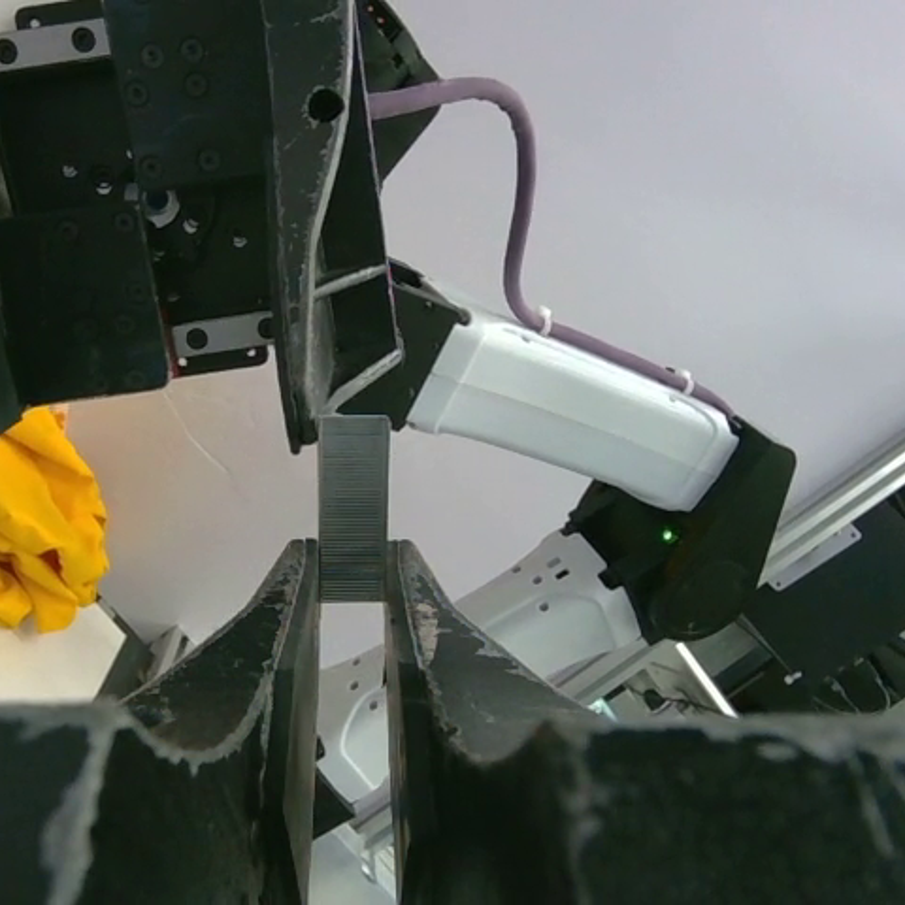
Can I get the width of the grey staple strip @ x=353, y=504?
(A) 7.6 cm (B) 1.2 cm (C) 2.2 cm (D) 4.1 cm
(B) 1.2 cm

What is the real-world size of the grey staple strip @ x=353, y=504 at its longest?
(A) 3.2 cm (B) 9.4 cm (C) 5.5 cm
(A) 3.2 cm

How far away does the grey staple strip @ x=353, y=504 sit from the point where this was shot?
(A) 8.4 cm (B) 14.3 cm
(B) 14.3 cm

